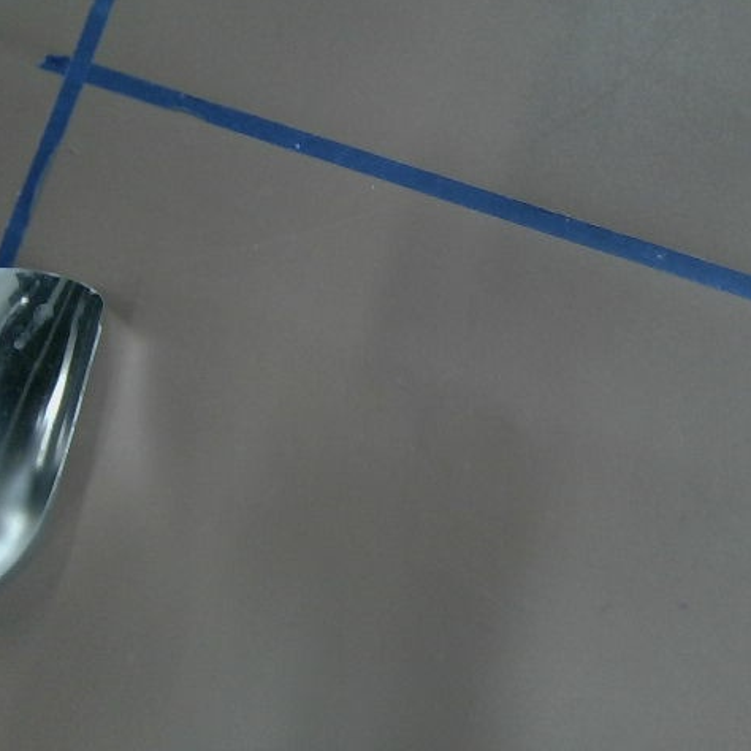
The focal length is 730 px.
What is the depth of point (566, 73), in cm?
32.8
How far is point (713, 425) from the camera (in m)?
0.31
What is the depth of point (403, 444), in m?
0.32
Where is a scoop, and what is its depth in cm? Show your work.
Position in the image: (22, 330)
Edge pixels: (22, 270), (22, 555)
Size in the image = 555 - 270 = 285 px
Real size ≈ 12.6 cm
Distance from the camera = focal length · real size / size in the image = 730 · 12.6 / 285 = 32.3 cm
